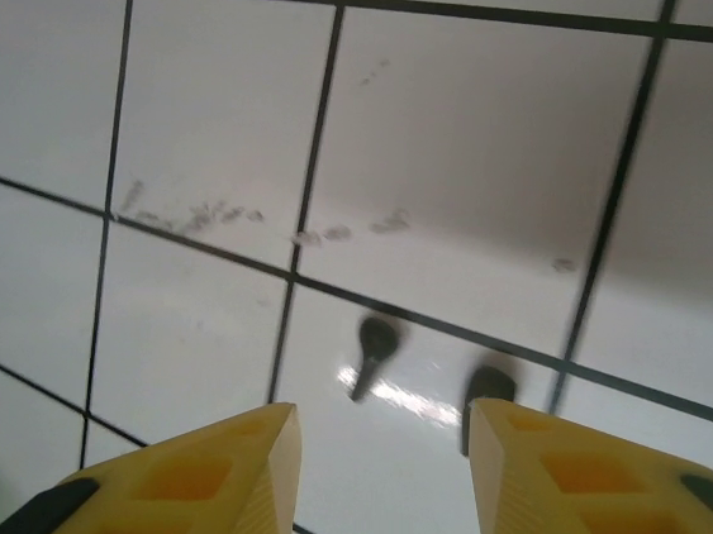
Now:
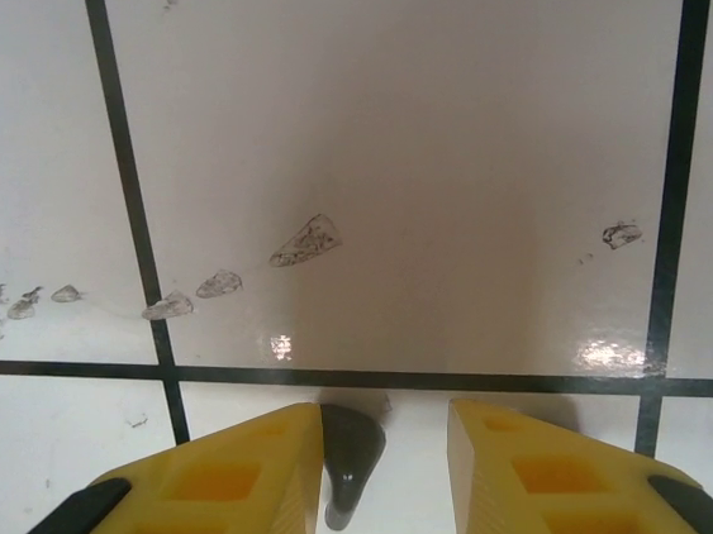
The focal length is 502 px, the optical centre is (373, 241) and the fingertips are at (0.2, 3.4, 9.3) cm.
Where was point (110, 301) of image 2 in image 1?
[276, 226]
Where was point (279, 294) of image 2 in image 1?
[369, 249]
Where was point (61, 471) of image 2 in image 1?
[209, 320]
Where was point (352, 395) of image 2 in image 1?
[388, 317]
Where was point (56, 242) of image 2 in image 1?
[260, 185]
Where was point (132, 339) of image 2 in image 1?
[279, 251]
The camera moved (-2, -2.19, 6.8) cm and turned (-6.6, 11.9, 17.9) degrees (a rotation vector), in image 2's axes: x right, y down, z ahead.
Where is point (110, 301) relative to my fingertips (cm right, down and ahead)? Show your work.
Match in image 1: (276, 226)
Lens distortion: small
With the camera's turn undone = (276, 226) rotated by (6.6, -11.9, -17.9) degrees = (153, 215)
Disparity in y = 215 - 301 = -86 px
Pixels from centre = 215 - 241 = -26 px
Depth = (focal length * move down - pixels from centre * move ahead) / disparity = (502 * (-2.19) - (-26) * 6.8) / (-86) = (-1099.38 - (-176.8)) / (-86) = -922.58 / (-86) = 10.7 cm
Right of the camera = (x - centre x) * depth / focal length = (110 - 373) * 10.7 / 502 = -5.6 cm
Down from the camera = (y - centre y) * depth / focal length = (301 - 241) * 10.7 / 502 = 1.3 cm
From the fingertips = (right, down, depth) - fingertips = (-5.6, 1.3, 10.7) - (0.2, 3.4, 9.3) = (-5.8, -2.1, 1.4) cm
If I closed now, would that point be between the fingertips? no
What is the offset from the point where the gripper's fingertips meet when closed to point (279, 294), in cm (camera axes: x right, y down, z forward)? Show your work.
Match in image 1: (369, 249)
Lens distortion: small
With the camera's turn undone = (369, 249) rotated by (6.6, -11.9, -17.9) degrees = (258, 209)
Disparity in y = 209 - 294 = -85 px
Pixels from centre = 209 - 241 = -32 px
Depth = (focal length * move down - pixels from centre * move ahead) / disparity = (502 * (-2.19) - (-32) * 6.8) / (-85) = (-1099.38 - (-217.6)) / (-85) = -881.78 / (-85) = 10.4 cm
Right of the camera = (x - centre x) * depth / focal length = (279 - 373) * 10.4 / 502 = -1.9 cm
Down from the camera = (y - centre y) * depth / focal length = (294 - 241) * 10.4 / 502 = 1.1 cm
From the fingertips = (right, down, depth) - fingertips = (-1.9, 1.1, 10.4) - (0.2, 3.4, 9.3) = (-2.1, -2.3, 1.1) cm
If I closed now, would that point be between the fingertips? no
